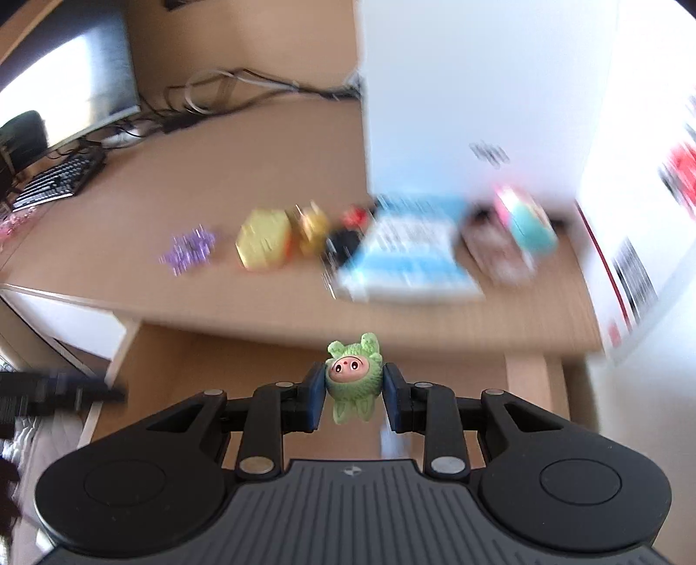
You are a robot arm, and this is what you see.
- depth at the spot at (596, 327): 21 cm
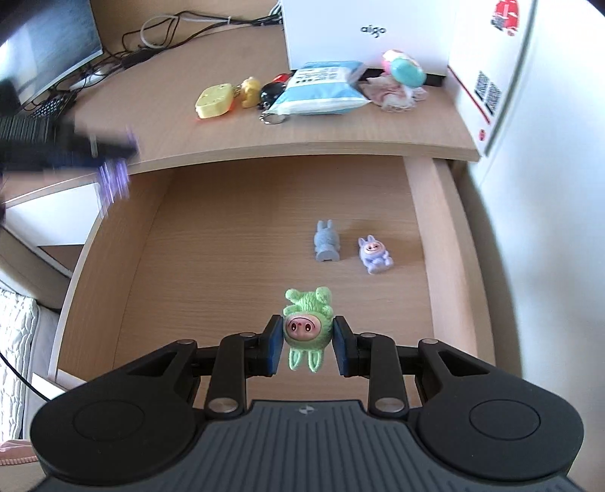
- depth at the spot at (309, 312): 13 cm
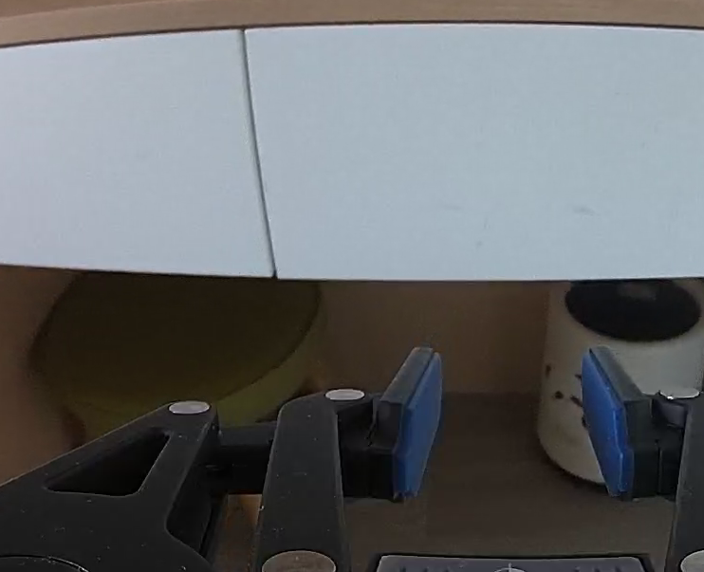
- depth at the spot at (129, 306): 95 cm
